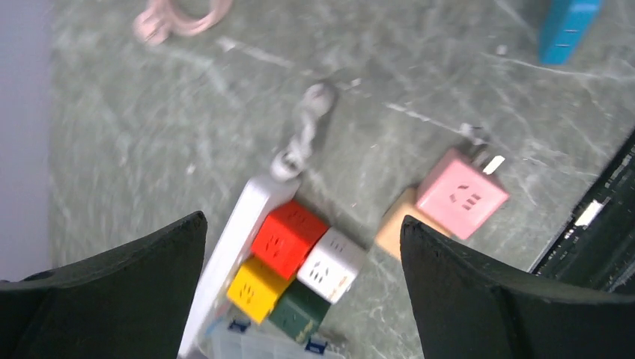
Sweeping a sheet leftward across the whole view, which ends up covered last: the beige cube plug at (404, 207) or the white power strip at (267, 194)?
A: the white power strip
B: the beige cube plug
A: the white power strip

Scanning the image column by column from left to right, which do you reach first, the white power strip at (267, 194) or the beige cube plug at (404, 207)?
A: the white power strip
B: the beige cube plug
A: the white power strip

